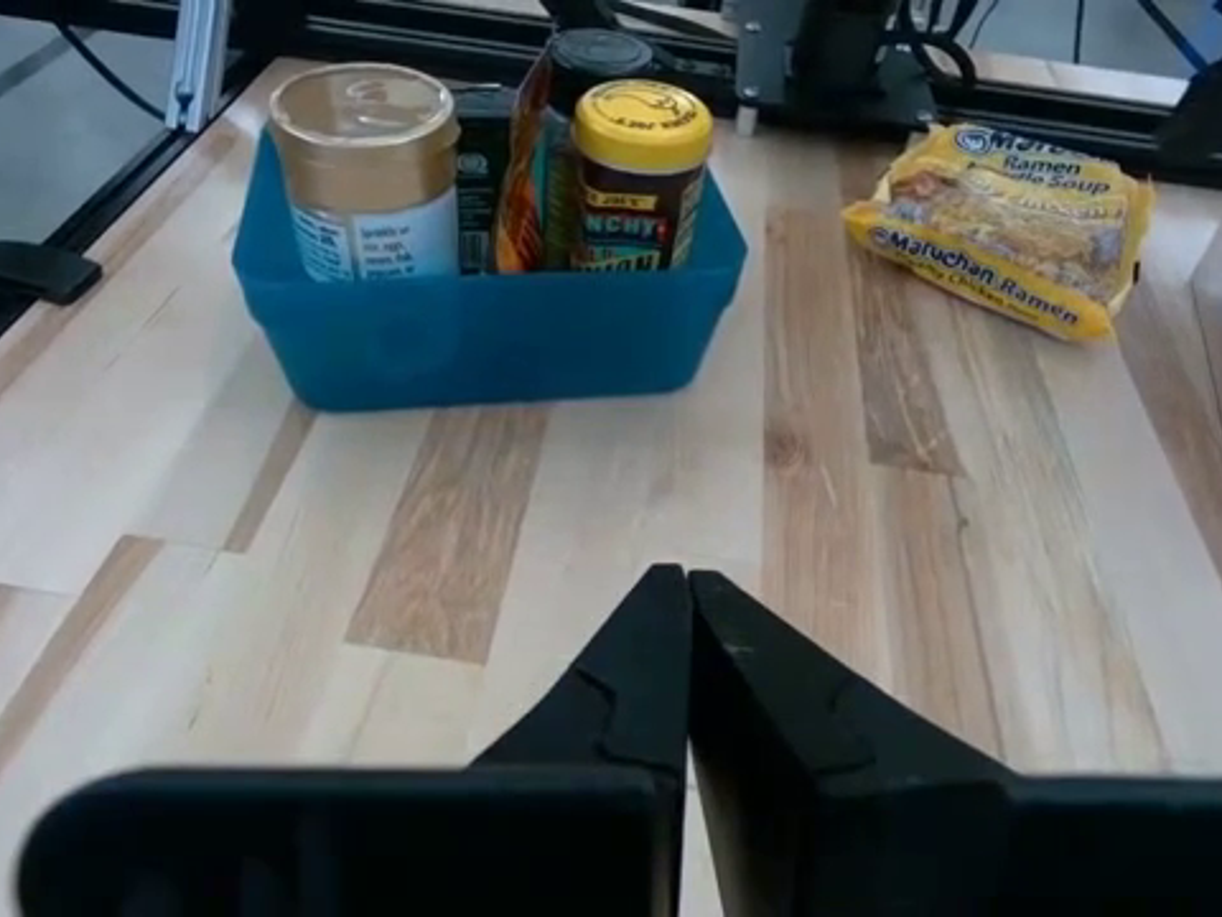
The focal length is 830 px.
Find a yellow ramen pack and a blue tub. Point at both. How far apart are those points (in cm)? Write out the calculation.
Yellow ramen pack: at (1009, 199), depth ≈ 40.4 cm
Blue tub: at (484, 319), depth ≈ 30.1 cm
Offset across the image ≈ 25.4 cm
Depth offset = 40.4 - 30.1 = 10.3 cm
Total distance = √(offset across the image² + depth offset²) = √(25.4² + 10.3²) = 27.4 cm
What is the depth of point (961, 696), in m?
0.27
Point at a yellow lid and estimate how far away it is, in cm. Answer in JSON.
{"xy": [640, 118], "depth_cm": 28.1}
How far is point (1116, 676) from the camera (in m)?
0.28
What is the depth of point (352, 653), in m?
0.26
